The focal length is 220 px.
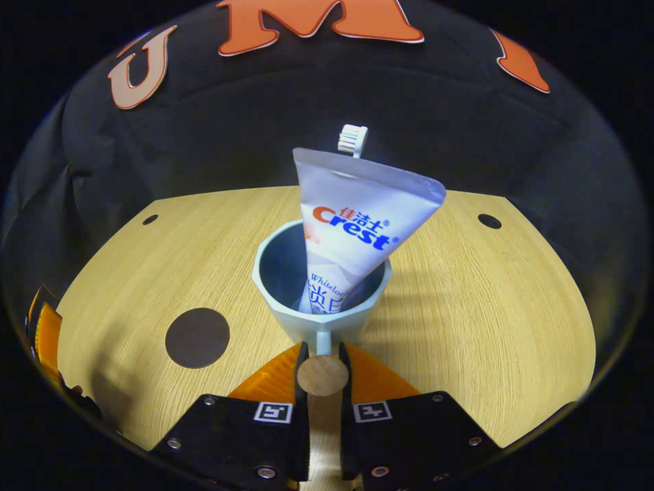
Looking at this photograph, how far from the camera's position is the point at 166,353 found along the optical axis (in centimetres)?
17.7

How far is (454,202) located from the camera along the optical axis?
40.7 cm

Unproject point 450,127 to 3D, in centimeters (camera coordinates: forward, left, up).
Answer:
(32.9, -25.3, 27.3)

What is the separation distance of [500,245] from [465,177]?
0.737 ft

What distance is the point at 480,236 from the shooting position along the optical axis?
0.32 m

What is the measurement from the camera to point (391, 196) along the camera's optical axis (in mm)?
73

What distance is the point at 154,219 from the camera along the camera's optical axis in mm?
436

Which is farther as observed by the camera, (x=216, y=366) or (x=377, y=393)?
(x=216, y=366)

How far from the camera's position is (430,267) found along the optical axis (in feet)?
0.88

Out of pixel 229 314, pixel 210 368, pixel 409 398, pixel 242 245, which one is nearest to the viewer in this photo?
pixel 409 398

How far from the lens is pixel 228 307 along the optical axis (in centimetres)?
23.7

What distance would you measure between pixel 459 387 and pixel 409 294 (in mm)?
138

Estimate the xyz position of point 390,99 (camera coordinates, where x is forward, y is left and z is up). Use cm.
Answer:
(30.7, -11.9, 30.8)

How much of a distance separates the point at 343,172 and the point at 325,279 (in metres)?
0.06

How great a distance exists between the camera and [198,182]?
0.50 meters

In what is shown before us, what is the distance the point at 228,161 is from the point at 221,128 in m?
0.10

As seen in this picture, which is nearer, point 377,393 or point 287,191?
point 377,393
